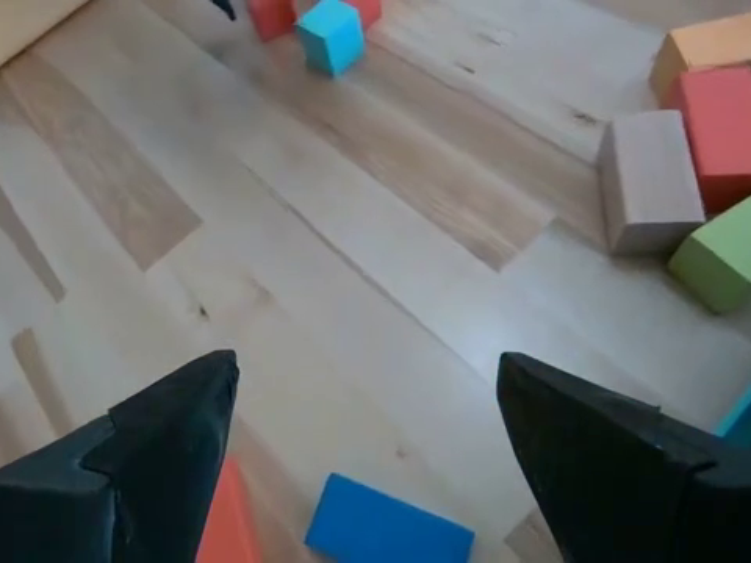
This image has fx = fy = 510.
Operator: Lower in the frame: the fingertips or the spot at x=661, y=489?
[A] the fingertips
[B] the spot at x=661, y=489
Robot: [B]
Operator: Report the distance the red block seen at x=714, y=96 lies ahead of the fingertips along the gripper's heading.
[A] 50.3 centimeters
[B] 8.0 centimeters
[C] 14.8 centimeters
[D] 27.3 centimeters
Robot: [C]
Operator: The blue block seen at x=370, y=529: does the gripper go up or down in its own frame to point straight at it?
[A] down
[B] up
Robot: [A]
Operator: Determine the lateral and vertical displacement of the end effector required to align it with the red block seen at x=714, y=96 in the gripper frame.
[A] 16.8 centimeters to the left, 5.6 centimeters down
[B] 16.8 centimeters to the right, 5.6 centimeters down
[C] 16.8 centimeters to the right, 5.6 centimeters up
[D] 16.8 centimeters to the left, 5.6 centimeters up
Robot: [C]
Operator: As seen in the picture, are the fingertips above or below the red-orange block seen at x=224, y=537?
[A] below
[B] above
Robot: [B]
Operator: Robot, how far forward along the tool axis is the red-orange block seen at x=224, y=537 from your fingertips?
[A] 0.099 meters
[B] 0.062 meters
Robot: [B]
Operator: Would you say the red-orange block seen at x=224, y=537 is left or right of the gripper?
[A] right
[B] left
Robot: [B]
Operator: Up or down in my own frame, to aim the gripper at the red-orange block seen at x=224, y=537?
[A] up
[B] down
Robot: [B]
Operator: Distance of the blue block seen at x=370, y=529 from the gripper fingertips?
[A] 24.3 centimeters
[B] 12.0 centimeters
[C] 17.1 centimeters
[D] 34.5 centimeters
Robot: [B]
